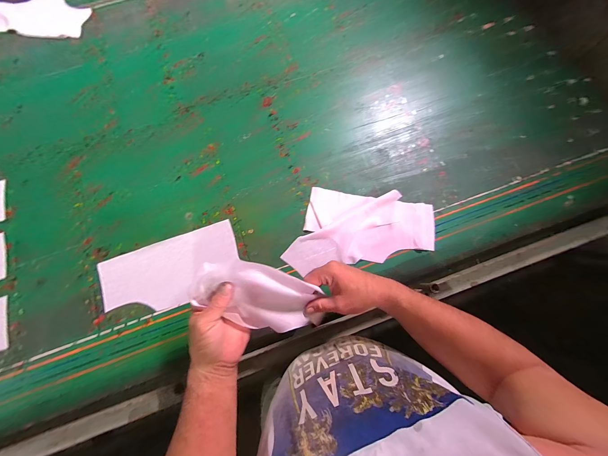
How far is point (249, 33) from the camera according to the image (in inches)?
31.55

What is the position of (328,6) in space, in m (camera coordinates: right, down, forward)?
(0.077, -0.700, 0.827)

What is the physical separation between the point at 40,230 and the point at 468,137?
43.18 inches

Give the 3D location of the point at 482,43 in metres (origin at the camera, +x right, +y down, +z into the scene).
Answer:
(0.555, -0.575, 0.815)

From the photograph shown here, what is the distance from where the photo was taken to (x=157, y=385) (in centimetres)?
55.7

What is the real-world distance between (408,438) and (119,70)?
1.06 m

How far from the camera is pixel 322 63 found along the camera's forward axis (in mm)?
764

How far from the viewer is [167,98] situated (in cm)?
73.3

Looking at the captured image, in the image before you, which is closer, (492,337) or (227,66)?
(492,337)

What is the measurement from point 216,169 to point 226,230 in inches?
6.64

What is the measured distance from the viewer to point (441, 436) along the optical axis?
25.2cm

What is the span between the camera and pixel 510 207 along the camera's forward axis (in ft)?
2.05

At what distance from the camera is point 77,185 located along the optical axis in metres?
0.66

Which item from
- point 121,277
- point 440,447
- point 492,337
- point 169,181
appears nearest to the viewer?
point 440,447

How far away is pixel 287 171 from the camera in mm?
665

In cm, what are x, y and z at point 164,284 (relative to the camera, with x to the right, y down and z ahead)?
(-31.7, 12.7, 59.5)

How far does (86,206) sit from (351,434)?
747 mm

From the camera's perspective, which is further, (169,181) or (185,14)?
(185,14)

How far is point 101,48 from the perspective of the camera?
0.80m

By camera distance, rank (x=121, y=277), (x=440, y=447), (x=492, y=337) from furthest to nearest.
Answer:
(x=121, y=277), (x=492, y=337), (x=440, y=447)

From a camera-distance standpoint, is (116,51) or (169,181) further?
(116,51)

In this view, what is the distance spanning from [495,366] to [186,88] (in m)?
0.91

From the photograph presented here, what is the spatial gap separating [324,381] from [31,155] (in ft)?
2.93
